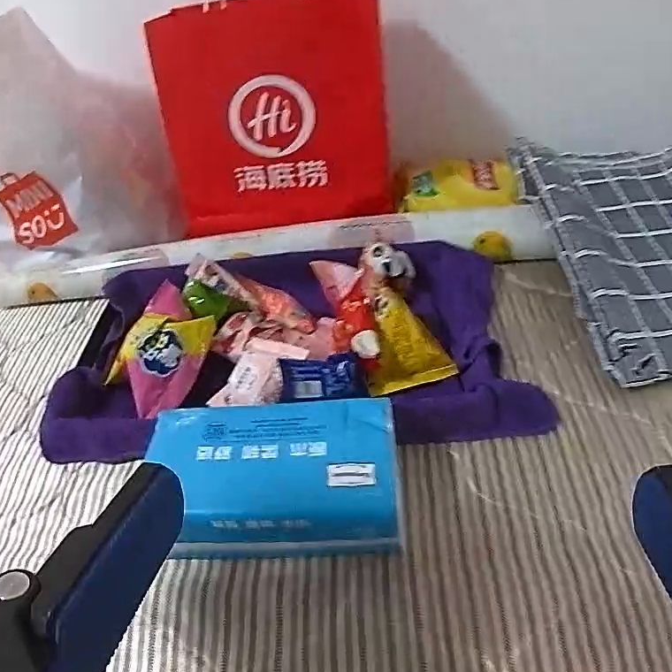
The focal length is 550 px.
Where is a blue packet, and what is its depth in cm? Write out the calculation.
Pixel: (326, 379)
Edge pixels: (282, 380), (362, 374)
Apparent span = √((362 − 282)² + (380 − 374)²) = 80 px
True span ≈ 5.7 cm
Distance from the camera = focal length × true span / apparent span = 550 × 5.7 / 80 = 39.2 cm
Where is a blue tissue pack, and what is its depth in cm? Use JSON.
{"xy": [286, 479], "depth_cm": 28.5}
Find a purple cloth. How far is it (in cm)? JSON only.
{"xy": [90, 419], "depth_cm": 37.6}
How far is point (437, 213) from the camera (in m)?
0.542
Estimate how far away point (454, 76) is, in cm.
60.1
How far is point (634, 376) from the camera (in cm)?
39.0
